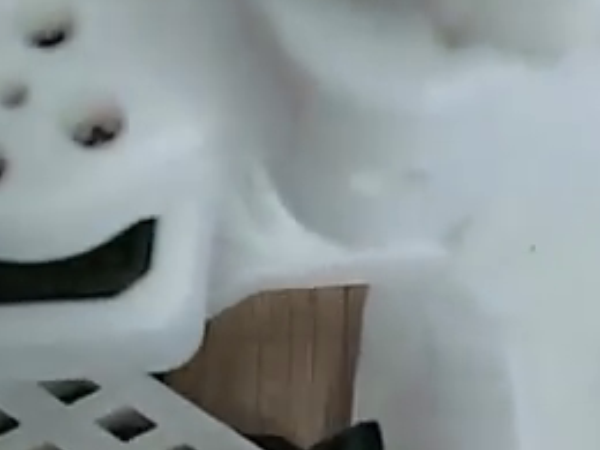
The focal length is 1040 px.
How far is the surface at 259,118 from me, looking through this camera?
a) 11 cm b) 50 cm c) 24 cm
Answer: a) 11 cm
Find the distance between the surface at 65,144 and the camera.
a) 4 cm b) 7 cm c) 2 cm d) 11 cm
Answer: d) 11 cm
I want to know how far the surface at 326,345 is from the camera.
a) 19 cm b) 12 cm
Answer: a) 19 cm
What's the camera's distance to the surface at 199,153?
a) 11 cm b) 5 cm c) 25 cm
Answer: a) 11 cm
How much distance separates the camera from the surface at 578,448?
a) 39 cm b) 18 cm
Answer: b) 18 cm
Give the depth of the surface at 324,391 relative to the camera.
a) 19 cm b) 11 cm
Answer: a) 19 cm
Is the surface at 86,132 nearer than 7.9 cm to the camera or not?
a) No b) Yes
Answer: a) No
